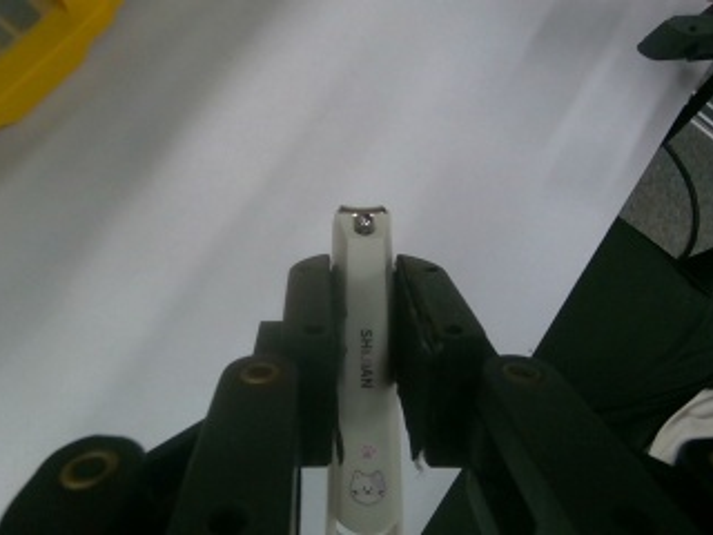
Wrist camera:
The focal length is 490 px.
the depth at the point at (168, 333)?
It's 0.249 m away.
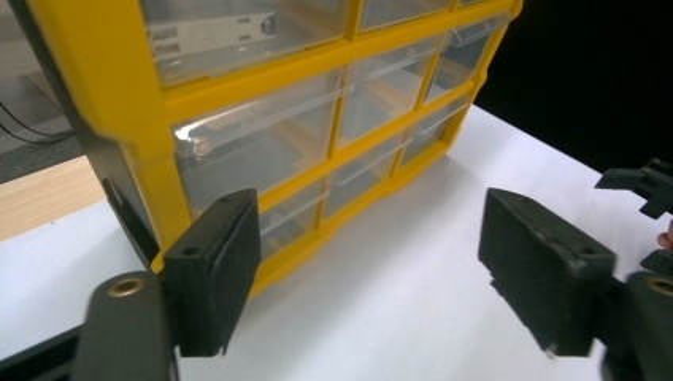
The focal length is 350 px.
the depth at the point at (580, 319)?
It's 0.071 m away.
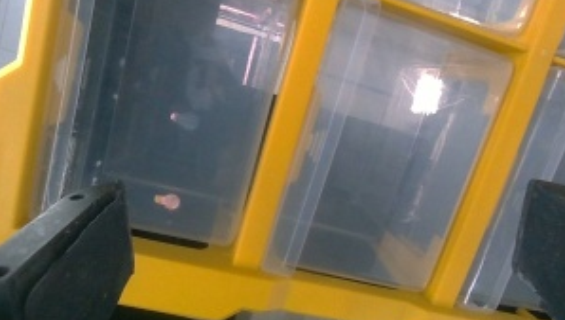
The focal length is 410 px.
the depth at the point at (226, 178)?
It's 0.171 m away.
